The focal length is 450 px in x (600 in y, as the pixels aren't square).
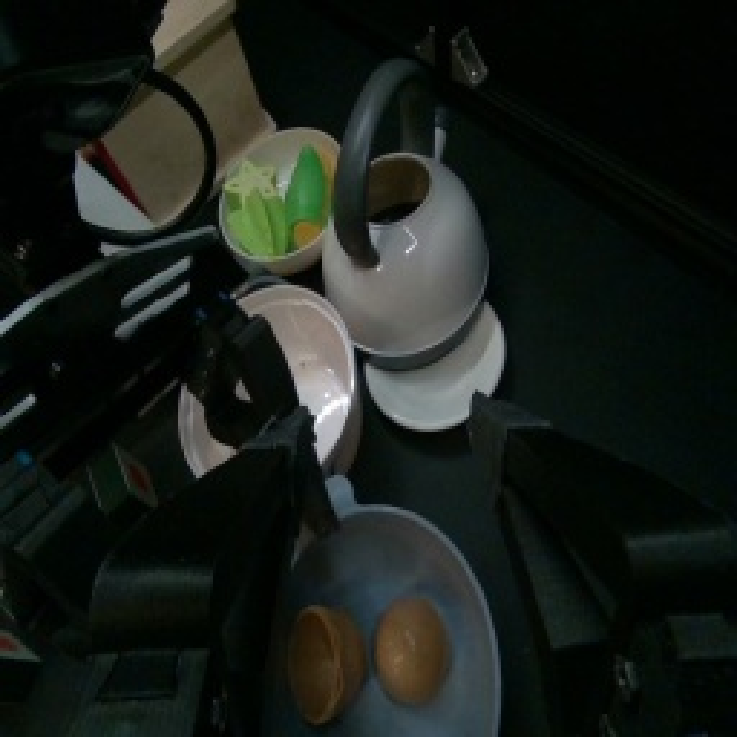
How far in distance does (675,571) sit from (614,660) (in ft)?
0.05

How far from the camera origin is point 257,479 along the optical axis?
98 millimetres

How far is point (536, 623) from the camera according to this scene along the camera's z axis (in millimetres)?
106

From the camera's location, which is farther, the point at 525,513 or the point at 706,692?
the point at 525,513

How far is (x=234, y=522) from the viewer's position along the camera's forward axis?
0.270 feet

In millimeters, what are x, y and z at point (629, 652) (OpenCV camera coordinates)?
(41, 34, 72)

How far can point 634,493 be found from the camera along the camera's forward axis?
82mm

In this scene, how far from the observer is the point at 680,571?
70mm

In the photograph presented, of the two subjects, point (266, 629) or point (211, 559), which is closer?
point (211, 559)

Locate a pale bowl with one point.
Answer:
(320, 355)

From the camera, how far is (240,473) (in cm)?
10.0

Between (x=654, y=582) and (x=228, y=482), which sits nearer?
(x=654, y=582)

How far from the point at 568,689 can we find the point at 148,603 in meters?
0.09

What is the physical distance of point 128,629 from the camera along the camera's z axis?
0.230 feet

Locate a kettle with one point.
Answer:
[404, 217]

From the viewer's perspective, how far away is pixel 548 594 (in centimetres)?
10.6

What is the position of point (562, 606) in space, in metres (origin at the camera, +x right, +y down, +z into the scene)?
(0.045, 0.042, 0.105)

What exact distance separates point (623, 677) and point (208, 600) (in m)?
0.07
